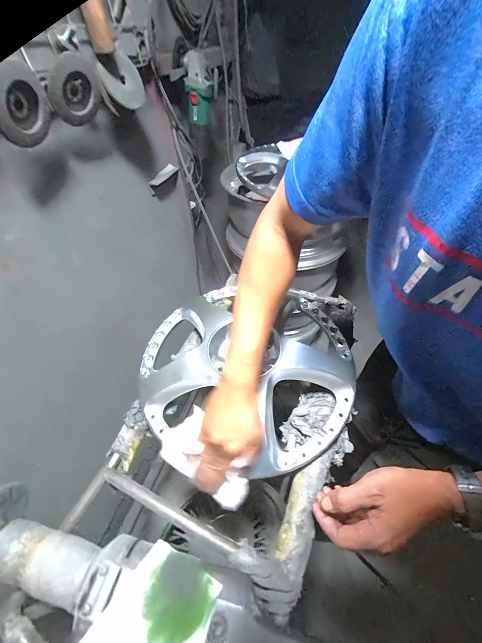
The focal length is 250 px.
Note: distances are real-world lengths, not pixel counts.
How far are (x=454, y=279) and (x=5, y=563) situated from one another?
0.564 meters

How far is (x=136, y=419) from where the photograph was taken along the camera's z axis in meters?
0.445

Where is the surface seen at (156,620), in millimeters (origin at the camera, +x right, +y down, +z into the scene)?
(-85, 303, 252)

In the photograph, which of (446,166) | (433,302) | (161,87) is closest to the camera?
(446,166)

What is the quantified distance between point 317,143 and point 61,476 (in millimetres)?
858

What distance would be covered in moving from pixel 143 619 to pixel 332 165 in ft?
1.589

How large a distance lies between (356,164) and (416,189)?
5.6 cm

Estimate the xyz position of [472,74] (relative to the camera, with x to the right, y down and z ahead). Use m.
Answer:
(0.133, -0.142, 0.143)

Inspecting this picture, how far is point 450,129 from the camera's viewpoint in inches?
6.29

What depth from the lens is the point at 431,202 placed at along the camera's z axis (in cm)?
18.7

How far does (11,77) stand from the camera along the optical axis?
1.010 feet

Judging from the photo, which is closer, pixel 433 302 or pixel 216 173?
pixel 433 302

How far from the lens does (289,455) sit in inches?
15.42

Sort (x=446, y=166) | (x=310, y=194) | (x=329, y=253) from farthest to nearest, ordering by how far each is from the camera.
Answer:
1. (x=329, y=253)
2. (x=310, y=194)
3. (x=446, y=166)

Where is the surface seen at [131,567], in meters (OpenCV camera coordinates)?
(-0.123, 0.276, 0.279)

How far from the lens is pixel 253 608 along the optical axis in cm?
27.8

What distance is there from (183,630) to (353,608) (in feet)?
2.601

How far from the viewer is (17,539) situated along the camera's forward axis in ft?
1.005

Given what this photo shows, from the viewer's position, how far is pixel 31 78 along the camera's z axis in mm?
333

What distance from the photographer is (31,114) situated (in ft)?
1.123

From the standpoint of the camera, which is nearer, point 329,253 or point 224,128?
point 329,253

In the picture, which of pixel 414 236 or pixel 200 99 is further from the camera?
pixel 200 99

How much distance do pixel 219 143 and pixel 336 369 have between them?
932 mm
